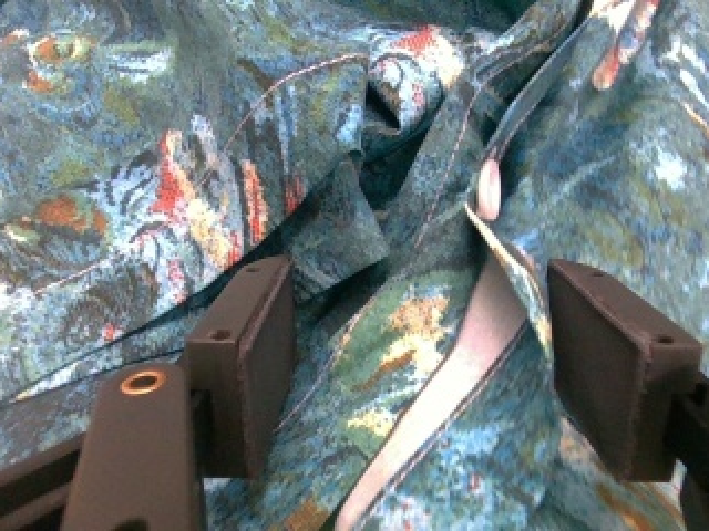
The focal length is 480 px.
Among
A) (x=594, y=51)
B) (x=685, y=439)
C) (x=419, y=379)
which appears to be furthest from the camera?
(x=594, y=51)

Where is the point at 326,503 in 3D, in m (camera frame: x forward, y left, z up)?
(0.074, 0.004, -0.037)

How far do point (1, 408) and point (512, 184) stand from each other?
108 mm

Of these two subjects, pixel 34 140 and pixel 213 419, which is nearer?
pixel 213 419

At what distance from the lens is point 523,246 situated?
9.7cm

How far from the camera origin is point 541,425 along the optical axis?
81mm

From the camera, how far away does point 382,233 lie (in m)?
0.094

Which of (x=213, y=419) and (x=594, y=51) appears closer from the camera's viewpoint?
(x=213, y=419)

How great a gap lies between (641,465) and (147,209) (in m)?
0.095

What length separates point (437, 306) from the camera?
0.088m

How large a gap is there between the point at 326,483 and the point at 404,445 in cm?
1.4

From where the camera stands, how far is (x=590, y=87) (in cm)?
10.7

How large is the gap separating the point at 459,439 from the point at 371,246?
38 mm

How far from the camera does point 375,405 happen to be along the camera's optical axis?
0.267 feet

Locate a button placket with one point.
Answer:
(523,279)

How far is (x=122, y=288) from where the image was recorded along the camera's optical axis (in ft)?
0.308

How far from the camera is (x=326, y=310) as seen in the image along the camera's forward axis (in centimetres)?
9.5

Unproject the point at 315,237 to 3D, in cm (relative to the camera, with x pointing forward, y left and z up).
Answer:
(9.4, 0.7, 0.5)
